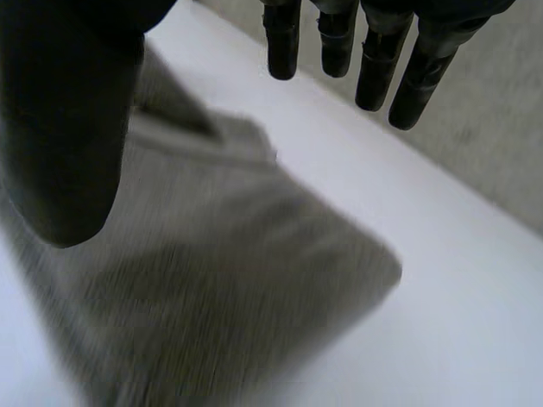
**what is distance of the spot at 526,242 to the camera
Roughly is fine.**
Its depth is about 55 cm.

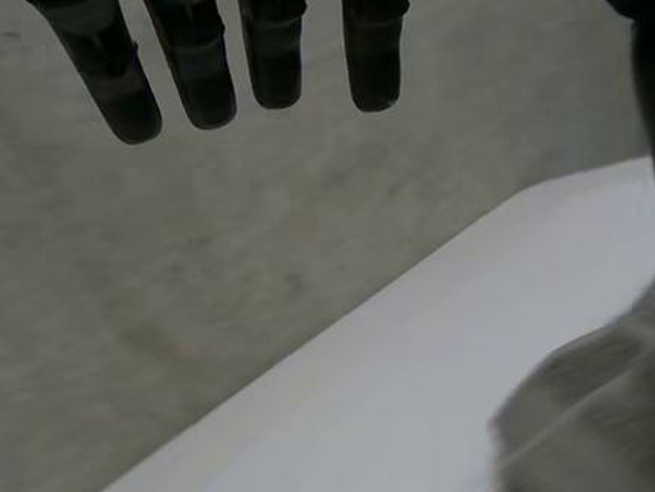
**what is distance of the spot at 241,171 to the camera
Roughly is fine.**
Its depth is about 73 cm.

